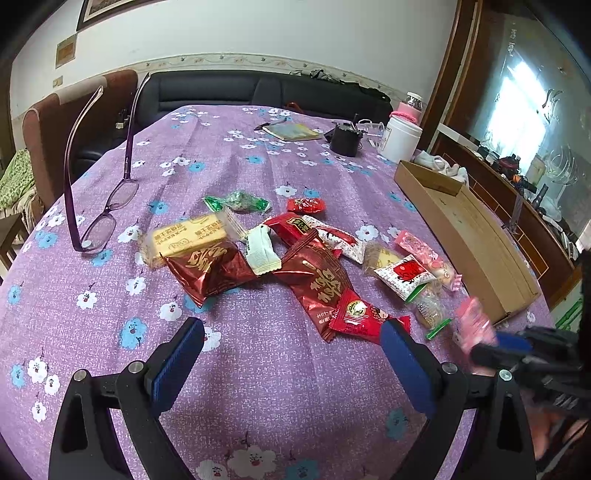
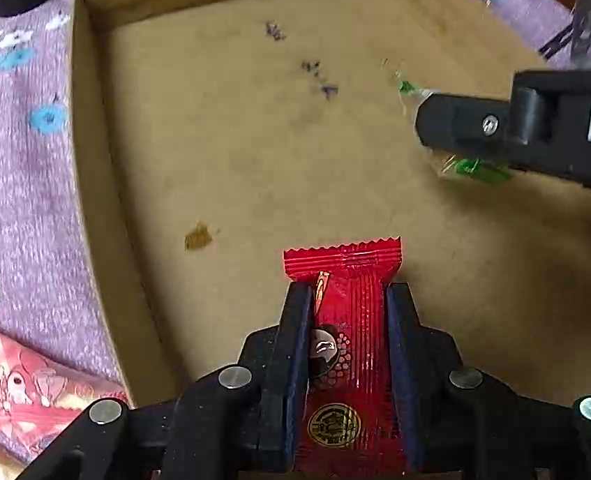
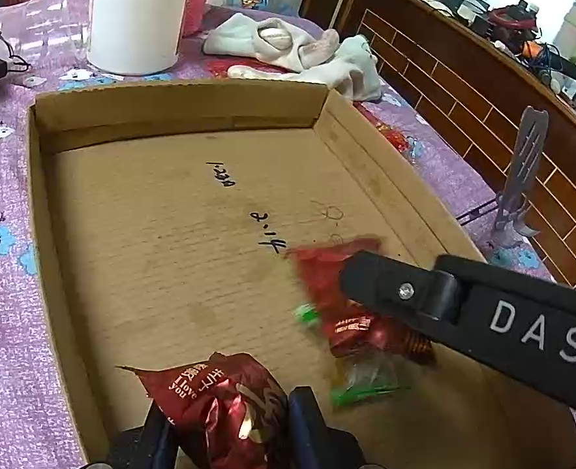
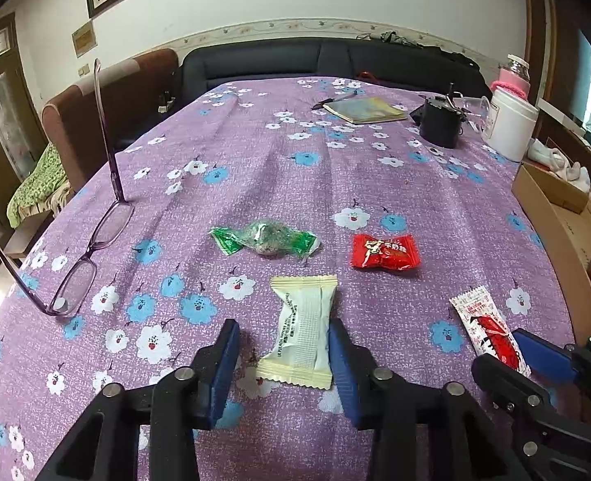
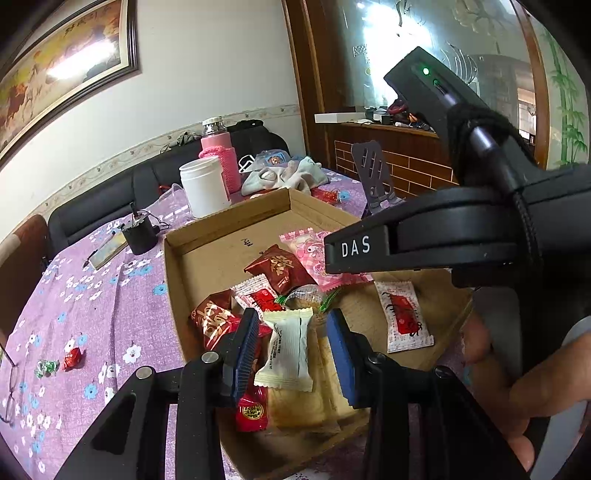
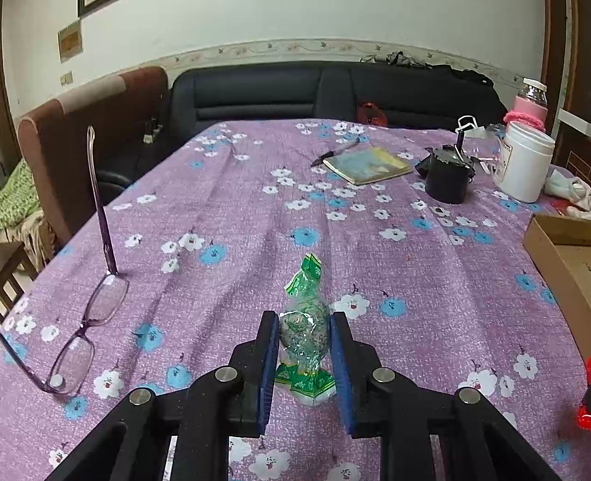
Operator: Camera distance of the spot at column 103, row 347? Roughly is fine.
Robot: 171 mm
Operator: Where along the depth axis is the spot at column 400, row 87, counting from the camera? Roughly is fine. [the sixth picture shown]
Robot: 1183 mm
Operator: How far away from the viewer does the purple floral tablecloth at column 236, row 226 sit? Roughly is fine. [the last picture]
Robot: 283 mm
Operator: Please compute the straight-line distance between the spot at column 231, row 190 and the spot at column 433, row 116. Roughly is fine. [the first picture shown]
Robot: 1780 mm
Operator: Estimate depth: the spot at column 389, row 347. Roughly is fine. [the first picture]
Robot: 99 mm
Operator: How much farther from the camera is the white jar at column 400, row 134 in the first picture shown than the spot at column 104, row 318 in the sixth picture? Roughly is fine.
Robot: 221 mm
